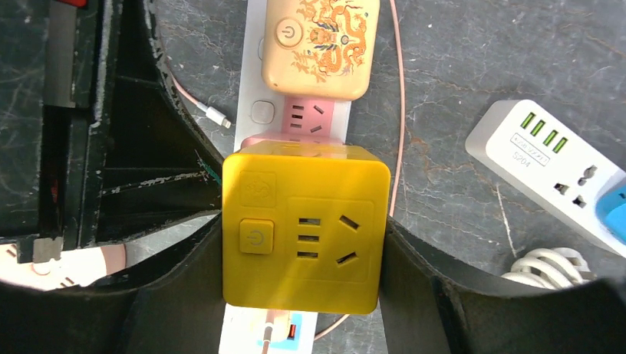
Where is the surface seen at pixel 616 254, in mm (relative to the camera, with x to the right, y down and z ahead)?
(264, 67, 291)

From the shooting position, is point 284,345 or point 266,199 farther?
point 284,345

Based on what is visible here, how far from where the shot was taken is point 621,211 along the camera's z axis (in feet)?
0.761

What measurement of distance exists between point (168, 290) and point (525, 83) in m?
0.292

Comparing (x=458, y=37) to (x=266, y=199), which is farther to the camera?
(x=458, y=37)

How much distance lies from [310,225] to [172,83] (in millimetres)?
69

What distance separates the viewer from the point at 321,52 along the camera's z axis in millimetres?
168

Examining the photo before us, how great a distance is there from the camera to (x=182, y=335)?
0.083 metres

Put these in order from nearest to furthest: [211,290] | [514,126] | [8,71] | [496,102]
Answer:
[8,71]
[211,290]
[514,126]
[496,102]

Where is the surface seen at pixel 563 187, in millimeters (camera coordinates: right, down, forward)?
(189, 8, 252)

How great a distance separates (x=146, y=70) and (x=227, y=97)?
0.152m

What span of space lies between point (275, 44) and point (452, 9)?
161 millimetres

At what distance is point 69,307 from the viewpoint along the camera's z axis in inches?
1.77

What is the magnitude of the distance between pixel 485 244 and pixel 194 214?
246 millimetres

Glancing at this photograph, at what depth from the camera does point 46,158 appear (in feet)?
0.318

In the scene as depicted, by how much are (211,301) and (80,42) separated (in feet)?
0.282

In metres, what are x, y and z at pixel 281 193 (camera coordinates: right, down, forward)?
(-0.011, 0.006, 0.117)

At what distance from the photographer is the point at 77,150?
0.099m

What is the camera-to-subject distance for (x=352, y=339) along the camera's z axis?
29.9 centimetres

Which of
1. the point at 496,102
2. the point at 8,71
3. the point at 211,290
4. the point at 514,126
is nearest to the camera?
the point at 8,71

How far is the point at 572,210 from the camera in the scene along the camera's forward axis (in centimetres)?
25.0

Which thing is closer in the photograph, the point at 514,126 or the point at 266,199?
the point at 266,199

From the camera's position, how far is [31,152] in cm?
8.7
